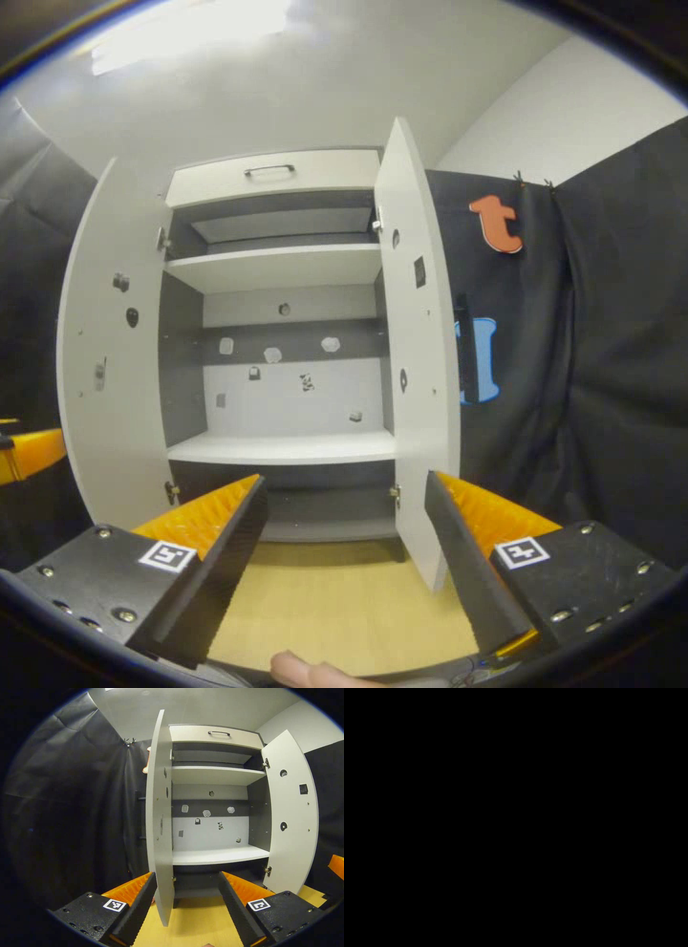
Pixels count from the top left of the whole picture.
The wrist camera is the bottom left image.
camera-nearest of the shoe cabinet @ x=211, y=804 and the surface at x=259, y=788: The surface at x=259, y=788.
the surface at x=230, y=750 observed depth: 20.7 inches.
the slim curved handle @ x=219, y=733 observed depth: 18.3 inches.
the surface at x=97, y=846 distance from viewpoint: 25.2 inches.
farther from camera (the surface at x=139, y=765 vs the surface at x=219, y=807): The surface at x=139, y=765.
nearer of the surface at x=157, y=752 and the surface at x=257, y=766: The surface at x=157, y=752.
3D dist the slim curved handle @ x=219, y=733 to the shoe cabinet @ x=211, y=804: 18.8 inches.
